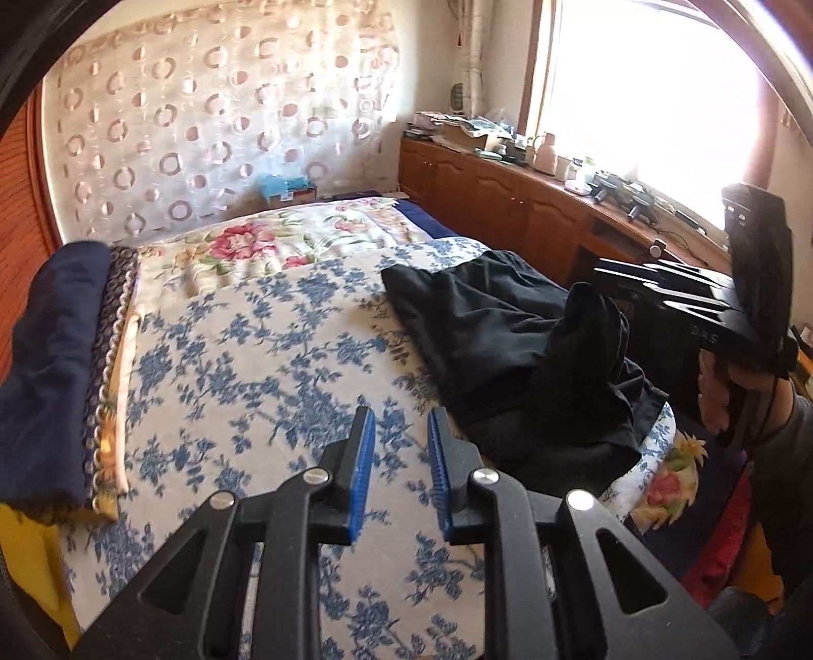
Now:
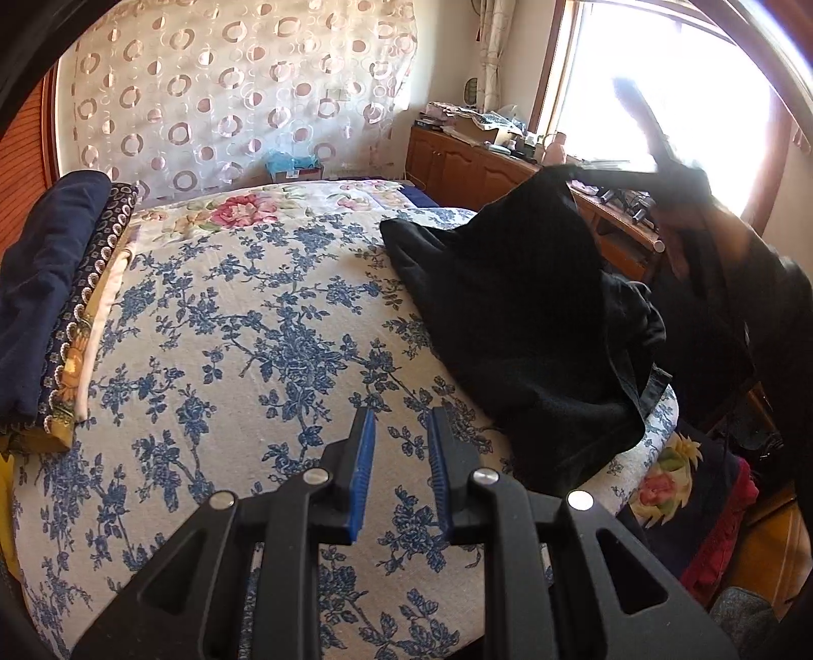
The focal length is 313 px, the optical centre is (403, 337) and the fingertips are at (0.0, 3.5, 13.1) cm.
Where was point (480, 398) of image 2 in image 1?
[485, 447]
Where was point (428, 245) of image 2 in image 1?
[428, 292]
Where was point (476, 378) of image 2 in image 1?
[481, 429]
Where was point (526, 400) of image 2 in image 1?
[526, 449]
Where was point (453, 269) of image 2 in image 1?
[454, 318]
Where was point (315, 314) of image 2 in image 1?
[329, 376]
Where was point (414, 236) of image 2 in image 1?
[415, 284]
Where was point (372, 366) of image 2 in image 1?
[387, 426]
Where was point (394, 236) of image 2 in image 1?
[395, 285]
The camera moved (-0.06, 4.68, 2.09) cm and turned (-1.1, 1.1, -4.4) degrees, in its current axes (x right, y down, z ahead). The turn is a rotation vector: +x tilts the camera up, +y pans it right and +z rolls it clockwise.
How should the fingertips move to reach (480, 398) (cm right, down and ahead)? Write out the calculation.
Same point in image 1: (485, 447)
Lens distortion: too large to triangulate
Depth by eye: about 22.4 cm
Right of the camera: about 5.7 cm
Down from the camera: about 4.5 cm
Offset = (right, down, depth) - fingertips = (5.7, 4.5, 22.4) - (0.0, 3.5, 13.1) = (5.7, 1.0, 9.3) cm
Would the fingertips close on that exact spot? no
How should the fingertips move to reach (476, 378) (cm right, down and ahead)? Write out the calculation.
Same point in image 1: (481, 429)
Lens distortion: too large to triangulate
Depth by eye: about 22.8 cm
Right of the camera = (x - centre x) * depth / focal length = (476 - 403) * 22.8 / 313 = 5.3 cm
Down from the camera = (y - centre y) * depth / focal length = (378 - 337) * 22.8 / 313 = 3.0 cm
Offset = (right, down, depth) - fingertips = (5.3, 3.0, 22.8) - (0.0, 3.5, 13.1) = (5.3, -0.5, 9.7) cm
Would the fingertips close on that exact spot? no
